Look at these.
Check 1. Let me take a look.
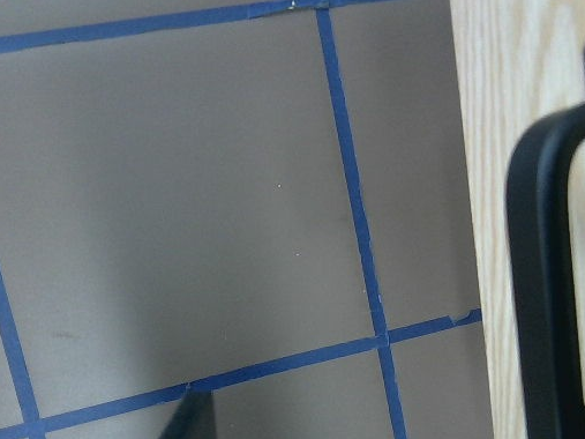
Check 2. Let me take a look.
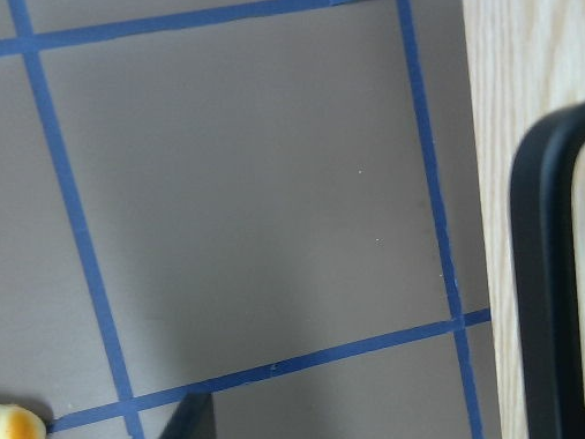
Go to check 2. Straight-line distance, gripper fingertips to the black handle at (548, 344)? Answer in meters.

about 0.064 m

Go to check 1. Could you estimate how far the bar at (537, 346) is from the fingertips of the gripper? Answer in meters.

about 0.060 m

